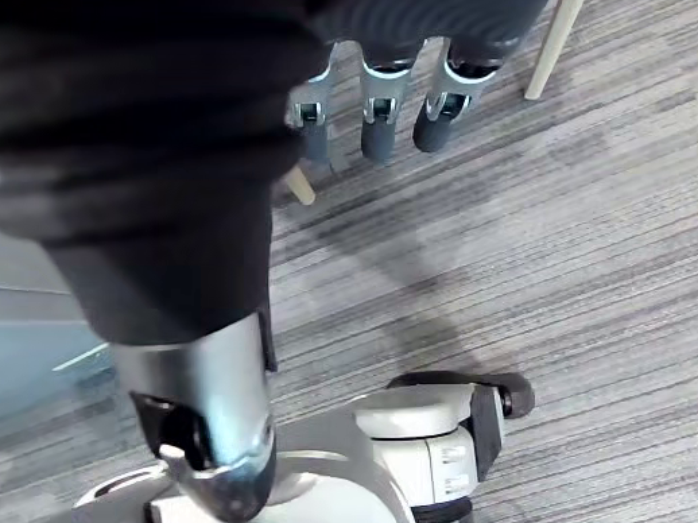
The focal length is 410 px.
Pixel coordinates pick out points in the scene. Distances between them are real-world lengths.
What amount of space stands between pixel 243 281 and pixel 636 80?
2.201 ft

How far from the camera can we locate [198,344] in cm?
9.6

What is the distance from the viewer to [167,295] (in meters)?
0.08

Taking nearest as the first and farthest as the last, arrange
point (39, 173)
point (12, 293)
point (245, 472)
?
point (39, 173), point (245, 472), point (12, 293)

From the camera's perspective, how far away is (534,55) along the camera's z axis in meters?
0.58

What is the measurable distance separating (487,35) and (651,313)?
22.87 inches

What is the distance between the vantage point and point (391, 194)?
1.946ft

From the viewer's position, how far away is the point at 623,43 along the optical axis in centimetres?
57.4

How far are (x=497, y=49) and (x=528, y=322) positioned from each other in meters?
0.50

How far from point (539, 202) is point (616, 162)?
0.355 feet

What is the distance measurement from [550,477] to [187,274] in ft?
1.99

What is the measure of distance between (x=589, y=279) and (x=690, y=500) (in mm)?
290

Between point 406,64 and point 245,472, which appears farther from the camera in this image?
point 406,64

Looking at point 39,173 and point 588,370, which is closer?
point 39,173

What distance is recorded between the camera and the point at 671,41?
568mm

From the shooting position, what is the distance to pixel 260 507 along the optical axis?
142 millimetres

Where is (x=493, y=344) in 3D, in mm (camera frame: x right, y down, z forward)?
(192, 111, 562)

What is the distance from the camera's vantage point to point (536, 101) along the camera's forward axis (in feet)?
1.90

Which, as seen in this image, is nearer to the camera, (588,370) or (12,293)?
(12,293)

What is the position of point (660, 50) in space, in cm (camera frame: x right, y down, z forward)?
(41.3, -28.0, 56.8)

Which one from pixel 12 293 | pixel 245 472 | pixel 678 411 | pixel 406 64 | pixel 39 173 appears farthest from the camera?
pixel 678 411

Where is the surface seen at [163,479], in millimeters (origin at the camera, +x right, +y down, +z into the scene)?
(-76, 90, 163)

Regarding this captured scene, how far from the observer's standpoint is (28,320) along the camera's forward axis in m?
0.32
